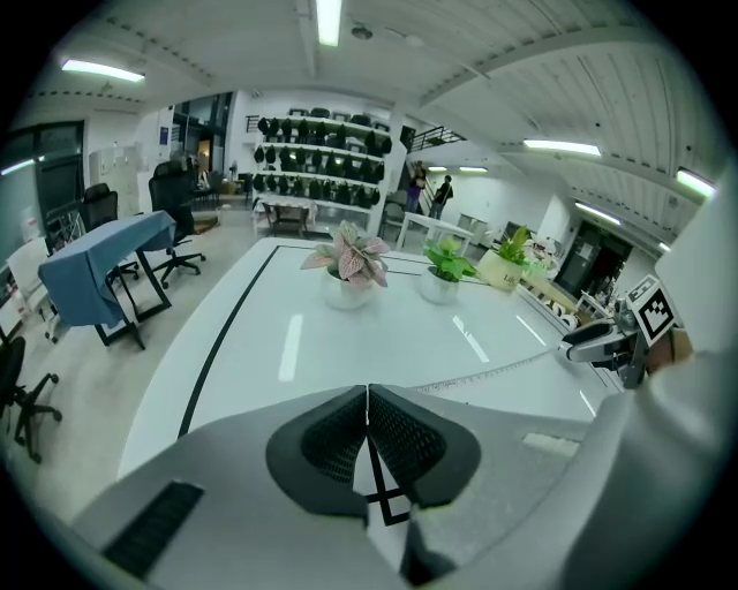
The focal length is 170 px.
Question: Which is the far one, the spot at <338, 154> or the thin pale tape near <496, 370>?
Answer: the spot at <338, 154>

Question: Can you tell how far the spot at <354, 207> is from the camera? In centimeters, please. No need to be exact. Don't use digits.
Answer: two hundred seventy-five centimetres

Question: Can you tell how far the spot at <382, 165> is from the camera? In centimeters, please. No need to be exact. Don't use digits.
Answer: two hundred thirty-two centimetres

